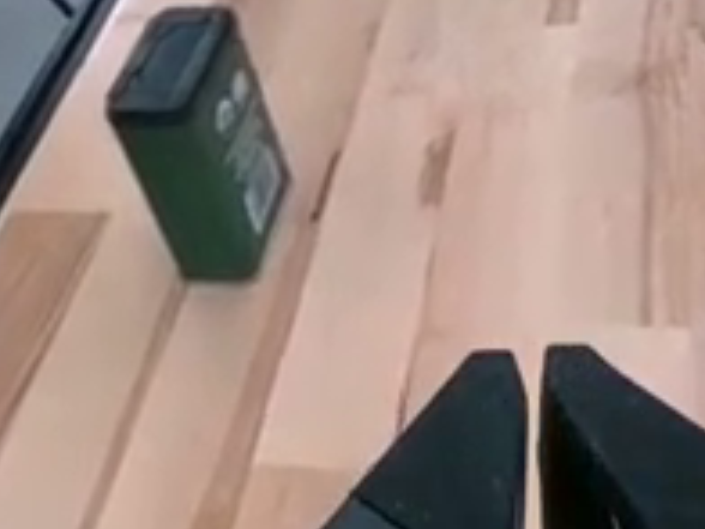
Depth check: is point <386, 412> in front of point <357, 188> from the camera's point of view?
yes
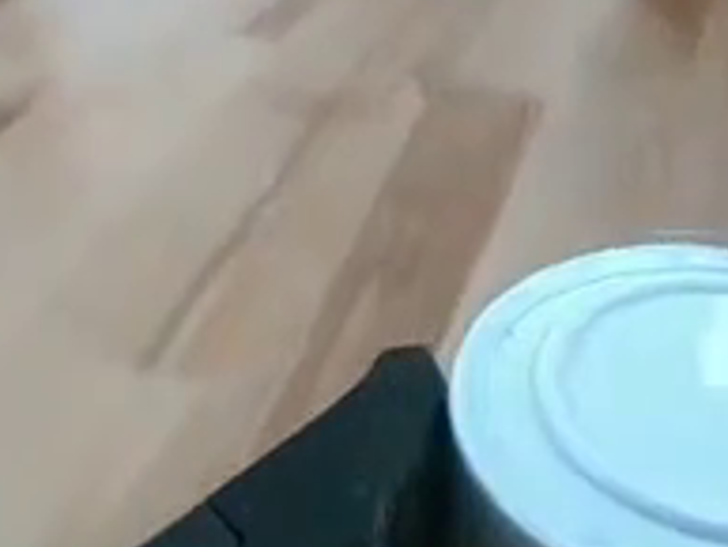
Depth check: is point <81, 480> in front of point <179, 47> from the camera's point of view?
yes
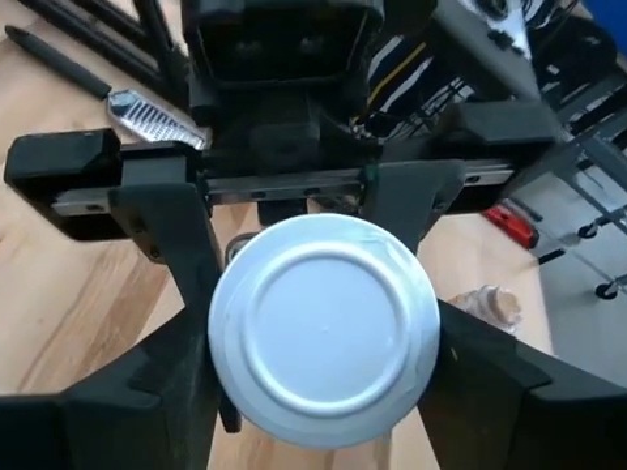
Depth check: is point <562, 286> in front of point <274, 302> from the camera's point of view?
no
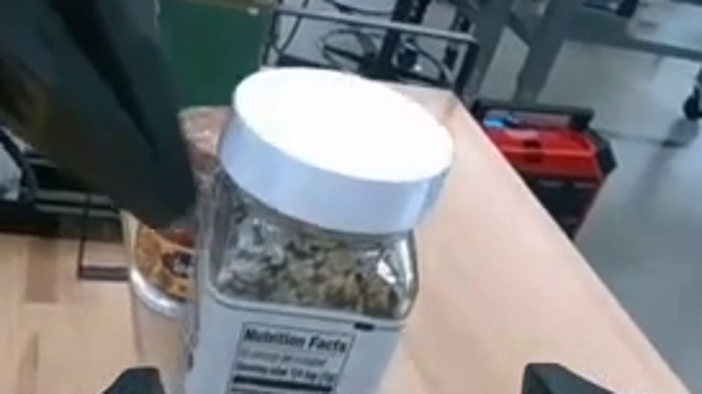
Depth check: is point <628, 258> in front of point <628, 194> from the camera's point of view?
yes
